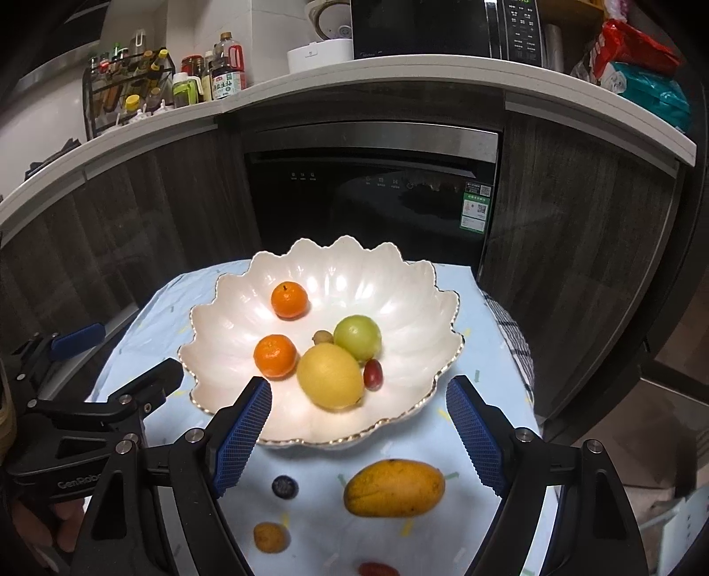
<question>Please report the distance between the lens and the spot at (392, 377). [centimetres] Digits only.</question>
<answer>26.5</answer>
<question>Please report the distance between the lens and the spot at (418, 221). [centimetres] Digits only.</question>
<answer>47.7</answer>
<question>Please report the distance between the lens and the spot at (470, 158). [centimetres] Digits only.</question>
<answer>35.7</answer>
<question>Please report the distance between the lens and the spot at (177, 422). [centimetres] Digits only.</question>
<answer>23.0</answer>
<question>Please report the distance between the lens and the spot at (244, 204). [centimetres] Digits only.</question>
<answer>68.3</answer>
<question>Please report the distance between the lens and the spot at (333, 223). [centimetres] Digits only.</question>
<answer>58.5</answer>
